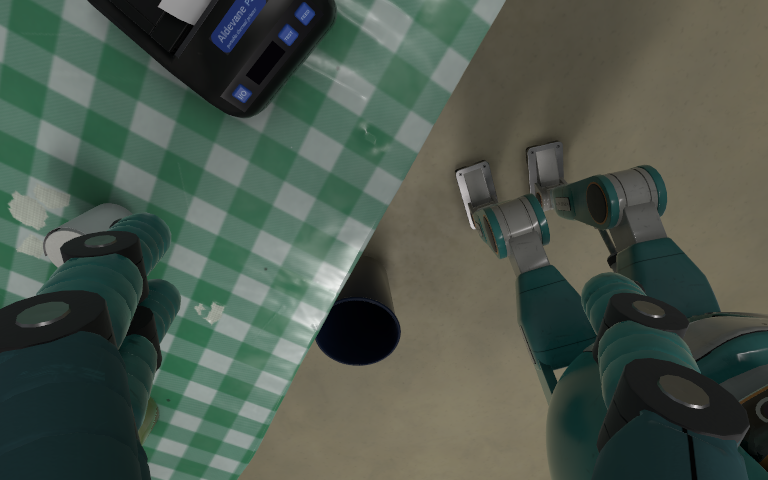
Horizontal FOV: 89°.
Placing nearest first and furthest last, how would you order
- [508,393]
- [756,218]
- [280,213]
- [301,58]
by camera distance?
[301,58] < [280,213] < [756,218] < [508,393]

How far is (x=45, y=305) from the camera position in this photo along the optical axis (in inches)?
2.69

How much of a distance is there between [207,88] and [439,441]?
68.70 inches

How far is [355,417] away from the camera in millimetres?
1599

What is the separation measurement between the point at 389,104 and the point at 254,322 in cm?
26.8

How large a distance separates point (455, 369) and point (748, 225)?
105.6 centimetres

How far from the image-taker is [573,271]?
4.229 ft

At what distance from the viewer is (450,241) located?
1234 millimetres

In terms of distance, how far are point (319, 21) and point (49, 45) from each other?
0.716 feet

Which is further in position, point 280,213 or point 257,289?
point 257,289

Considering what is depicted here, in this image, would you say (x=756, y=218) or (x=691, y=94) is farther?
(x=756, y=218)

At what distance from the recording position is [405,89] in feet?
1.036

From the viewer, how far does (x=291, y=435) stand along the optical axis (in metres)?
1.645

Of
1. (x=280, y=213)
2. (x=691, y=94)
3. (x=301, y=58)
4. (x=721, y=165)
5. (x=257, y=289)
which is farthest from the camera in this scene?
(x=721, y=165)

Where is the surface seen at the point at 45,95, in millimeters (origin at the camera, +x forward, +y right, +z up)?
(315, -275, 117)

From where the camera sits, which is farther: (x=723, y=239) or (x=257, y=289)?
(x=723, y=239)

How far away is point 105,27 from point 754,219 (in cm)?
164.4

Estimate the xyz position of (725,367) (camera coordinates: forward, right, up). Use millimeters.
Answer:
(355, 311, -116)

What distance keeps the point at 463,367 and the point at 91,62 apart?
1432 millimetres

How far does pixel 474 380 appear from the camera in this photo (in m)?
1.510

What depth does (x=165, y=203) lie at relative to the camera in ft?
1.176

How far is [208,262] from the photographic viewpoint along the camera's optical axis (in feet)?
1.270

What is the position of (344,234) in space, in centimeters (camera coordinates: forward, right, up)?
(37.5, -3.8, 0.5)
